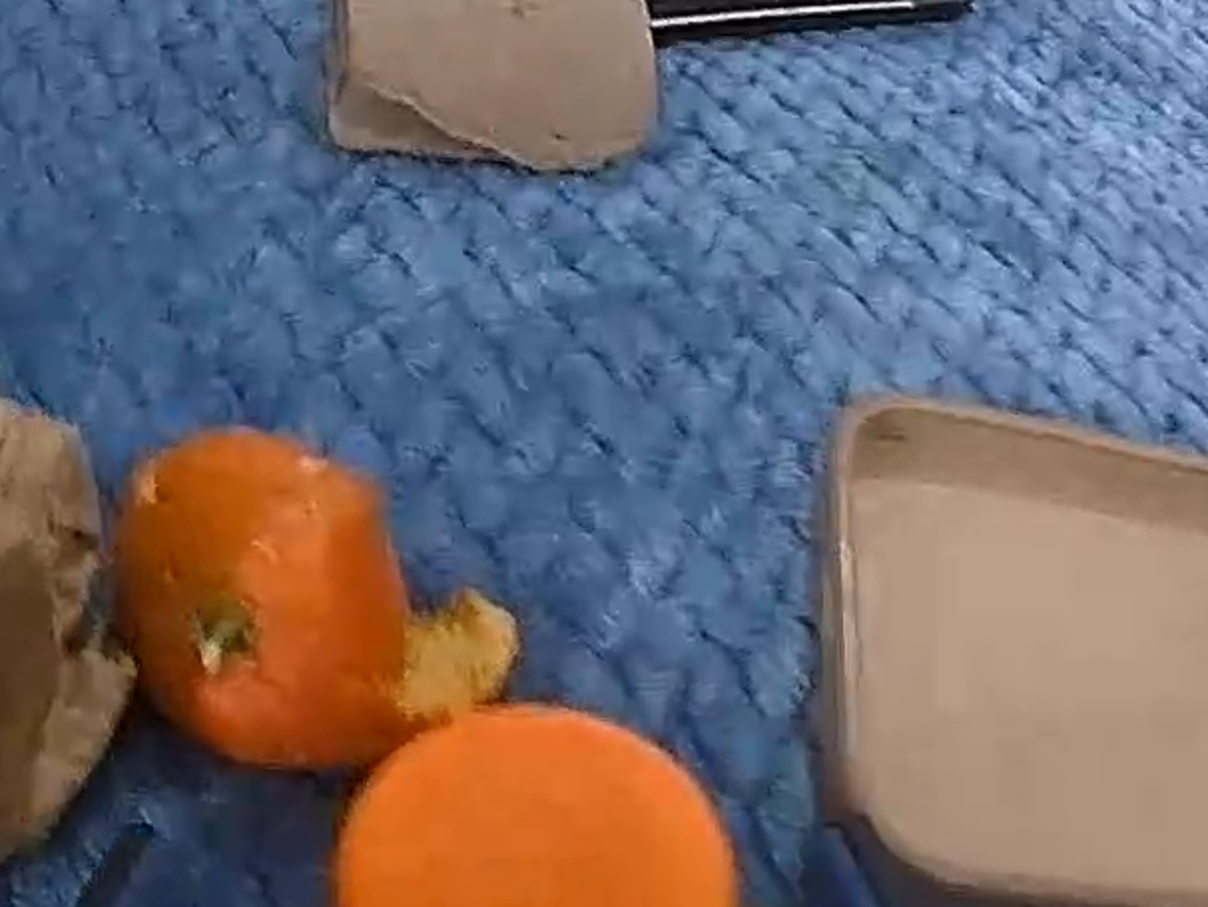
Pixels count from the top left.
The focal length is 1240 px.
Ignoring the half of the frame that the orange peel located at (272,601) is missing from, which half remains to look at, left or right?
Left
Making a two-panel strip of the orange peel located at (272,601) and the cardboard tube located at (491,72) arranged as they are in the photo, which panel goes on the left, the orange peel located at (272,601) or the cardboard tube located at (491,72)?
The orange peel
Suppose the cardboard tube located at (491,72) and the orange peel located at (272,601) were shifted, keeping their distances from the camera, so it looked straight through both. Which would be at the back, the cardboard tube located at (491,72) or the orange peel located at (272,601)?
The cardboard tube
